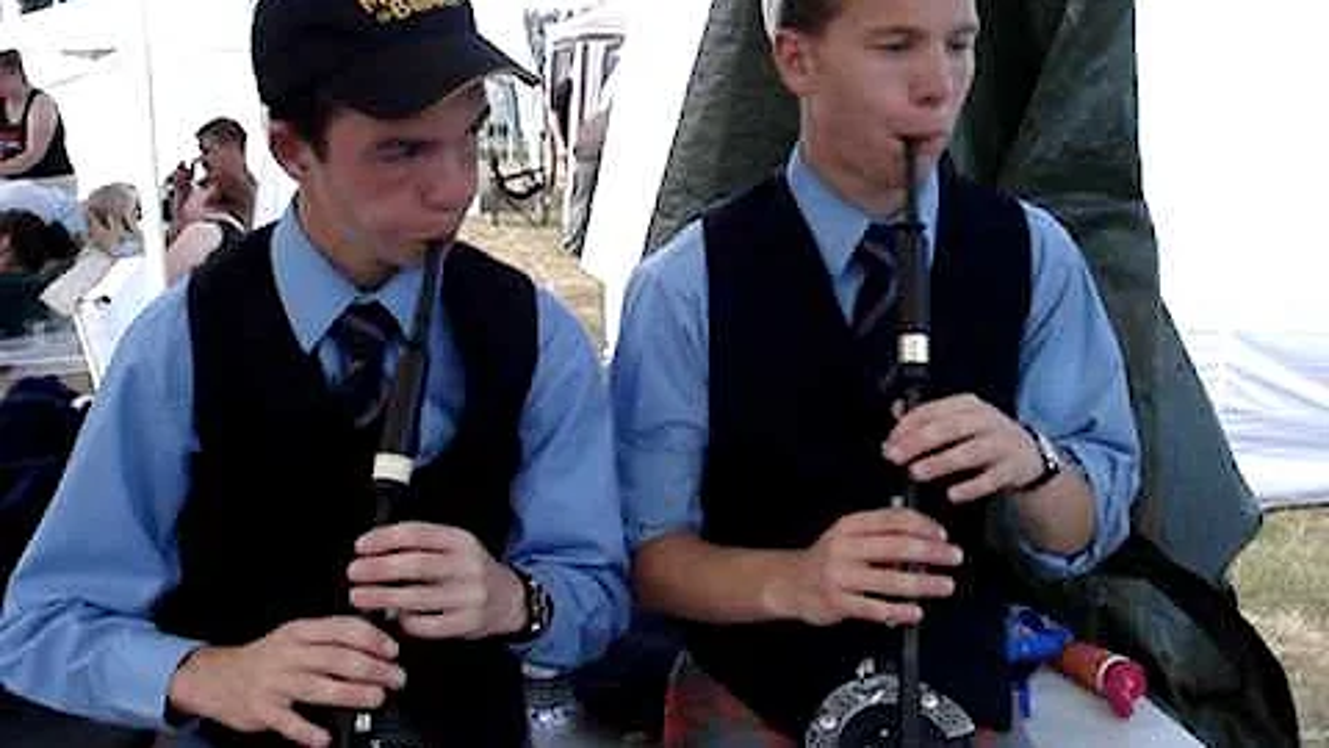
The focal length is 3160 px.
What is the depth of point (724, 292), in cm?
305.8
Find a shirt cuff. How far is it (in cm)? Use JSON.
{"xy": [148, 677], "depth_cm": 280.9}
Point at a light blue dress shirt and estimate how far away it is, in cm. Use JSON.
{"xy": [837, 228], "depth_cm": 305.3}
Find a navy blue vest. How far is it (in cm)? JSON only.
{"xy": [837, 436], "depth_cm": 303.5}
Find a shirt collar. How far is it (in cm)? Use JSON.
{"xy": [845, 214], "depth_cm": 305.4}
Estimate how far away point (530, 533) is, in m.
2.971
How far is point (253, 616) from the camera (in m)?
2.920
